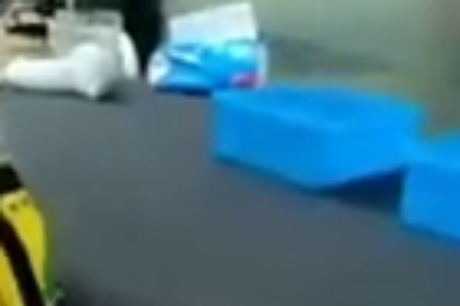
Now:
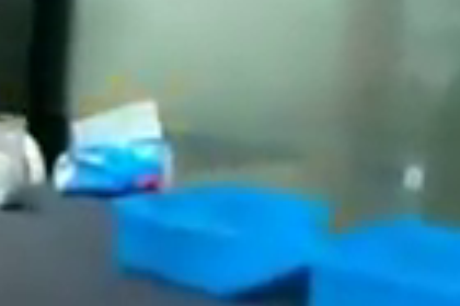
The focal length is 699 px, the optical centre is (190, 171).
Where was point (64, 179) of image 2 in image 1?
[157, 75]
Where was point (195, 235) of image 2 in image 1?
[293, 128]
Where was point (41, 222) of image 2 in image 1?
[134, 114]
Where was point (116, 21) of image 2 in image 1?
out of view
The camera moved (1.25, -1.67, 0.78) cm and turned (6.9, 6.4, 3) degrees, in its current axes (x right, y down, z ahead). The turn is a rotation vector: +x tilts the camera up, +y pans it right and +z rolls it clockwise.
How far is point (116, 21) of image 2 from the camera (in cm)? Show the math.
Match in image 1: out of view, so can't triangulate
Depth ≈ 95.4 cm
